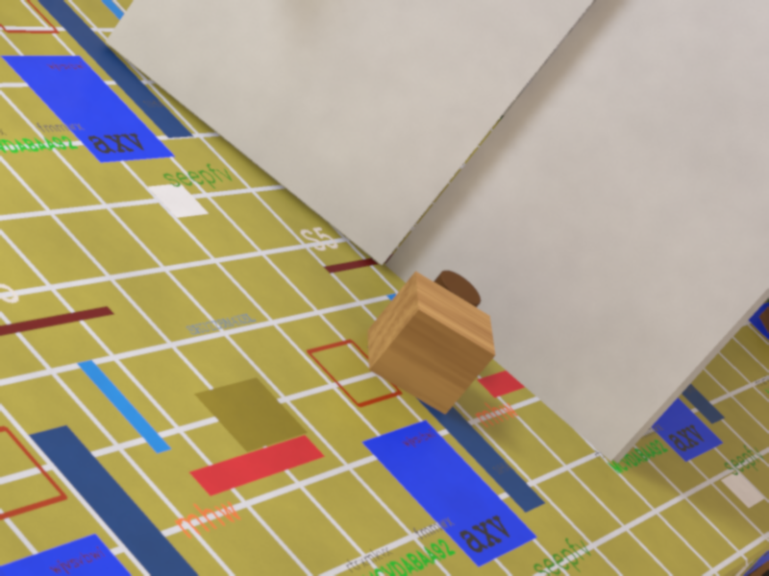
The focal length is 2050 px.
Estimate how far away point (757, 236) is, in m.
1.017
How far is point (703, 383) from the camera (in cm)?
124.0
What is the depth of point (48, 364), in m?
0.813
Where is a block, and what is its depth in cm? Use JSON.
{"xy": [430, 343], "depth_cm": 97.4}
